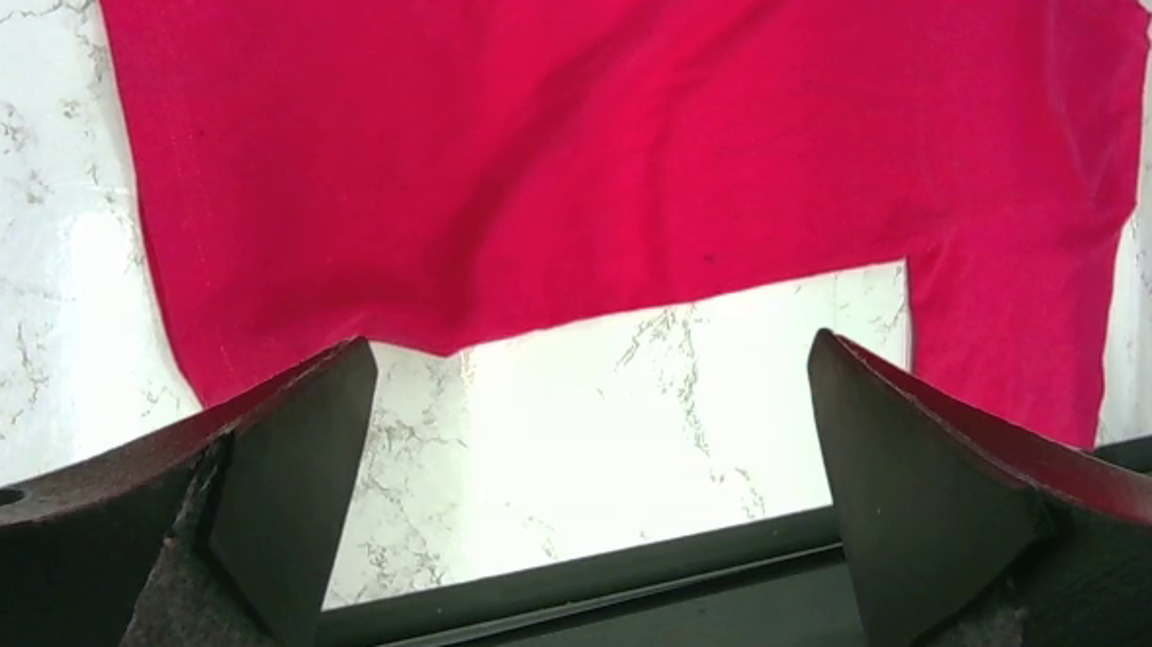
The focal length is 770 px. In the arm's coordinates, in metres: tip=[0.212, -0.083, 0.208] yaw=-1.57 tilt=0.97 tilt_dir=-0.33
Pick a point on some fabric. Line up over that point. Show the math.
Fabric: at (487, 63)
Spot straight below the gripper: (398, 309)
Offset right in the picture ~ 0.040 m
Offset up in the picture ~ 0.109 m
Picture right, in the arm's axes = (cos(yaw), sin(yaw)) = (cos(-1.57), sin(-1.57)) = (0.001, -1.000)
Picture up, in the arm's axes = (-sin(yaw), cos(yaw)) = (1.000, 0.001)
Move = offset right * picture right + offset up * picture up = 0.040 * (0.001, -1.000) + 0.109 * (1.000, 0.001) = (0.109, -0.040) m
Target = tip + move = (0.212, -0.083) + (0.109, -0.040) = (0.321, -0.123) m
Distance to move = sqrt(0.109**2 + (-0.040)**2) = 0.116 m
Lined up already (within 0.02 m)? 0.116 >= 0.02, so no
